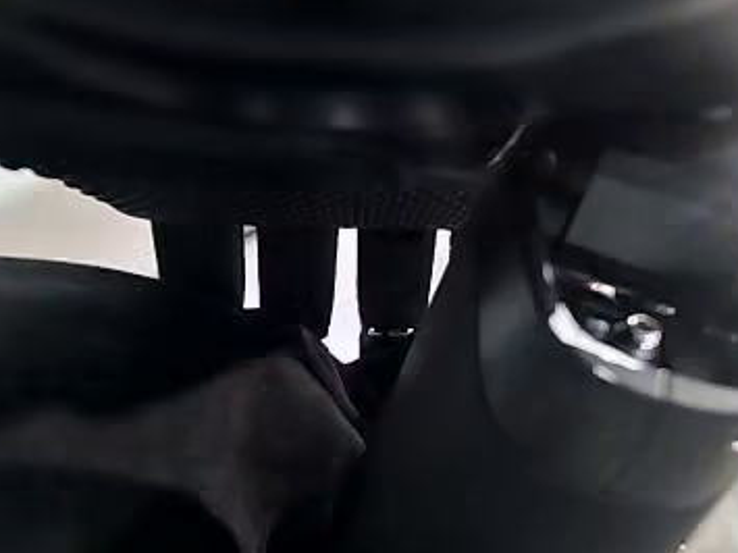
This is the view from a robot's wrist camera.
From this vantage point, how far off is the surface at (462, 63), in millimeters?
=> 54
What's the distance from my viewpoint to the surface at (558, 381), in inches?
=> 2
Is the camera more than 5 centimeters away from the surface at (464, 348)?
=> yes
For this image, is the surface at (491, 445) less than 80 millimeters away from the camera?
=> yes
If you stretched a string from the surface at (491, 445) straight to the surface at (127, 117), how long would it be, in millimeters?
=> 49
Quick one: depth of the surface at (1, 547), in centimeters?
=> 7
